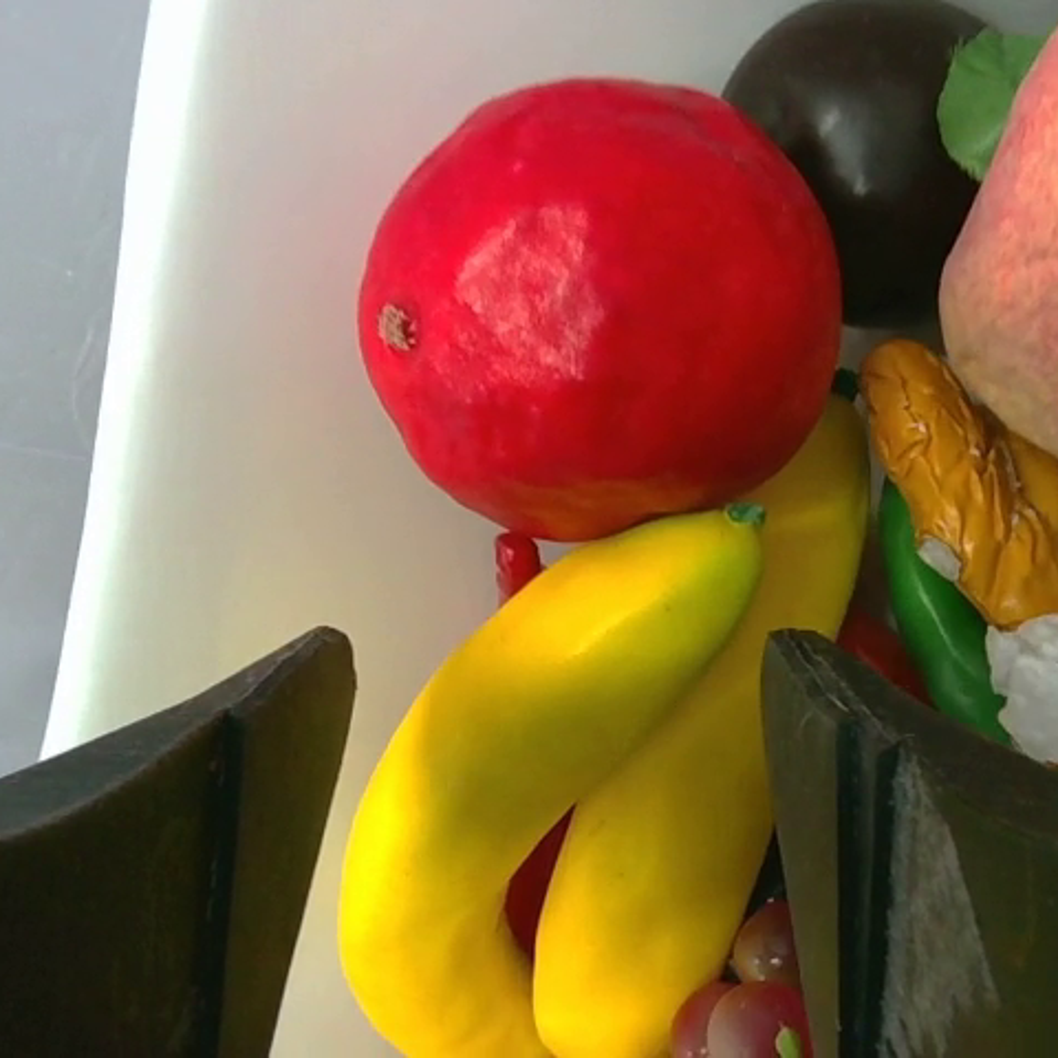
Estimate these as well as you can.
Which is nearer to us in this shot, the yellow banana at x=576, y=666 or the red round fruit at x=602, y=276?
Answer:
red round fruit
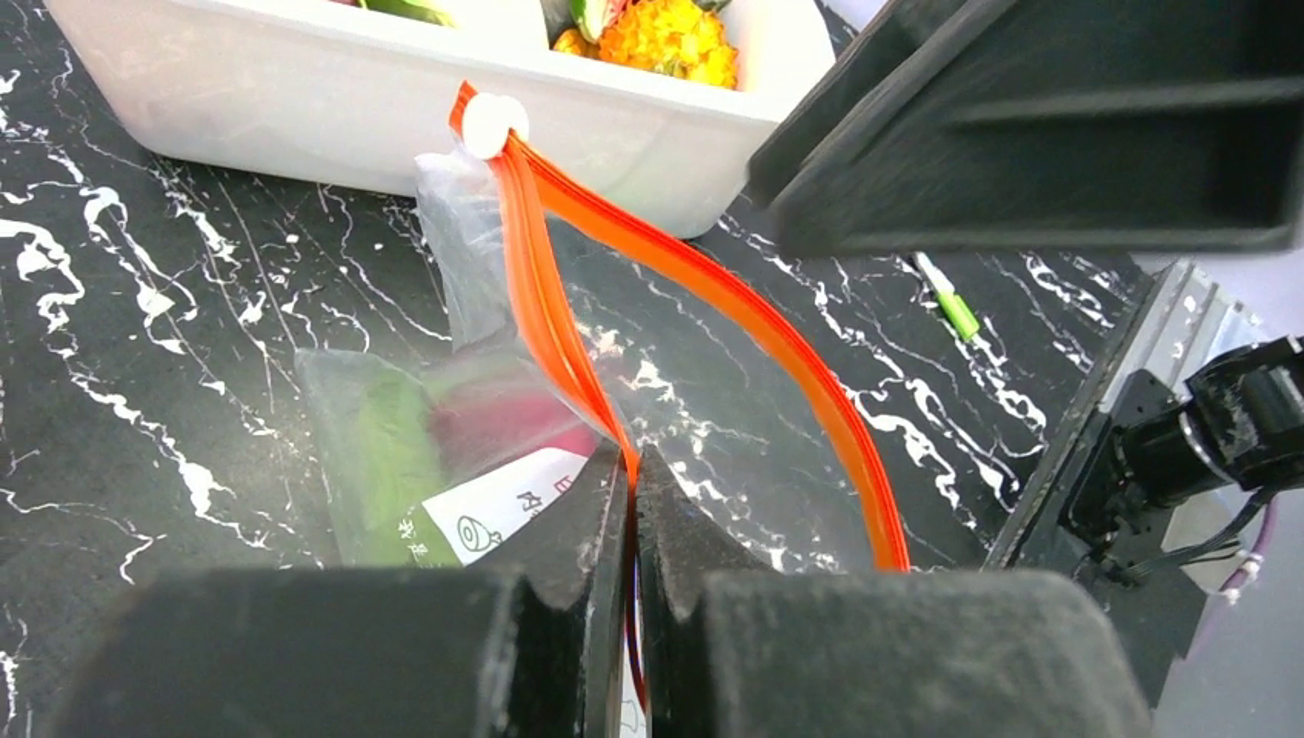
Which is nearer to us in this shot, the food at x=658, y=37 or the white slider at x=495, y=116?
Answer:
white slider
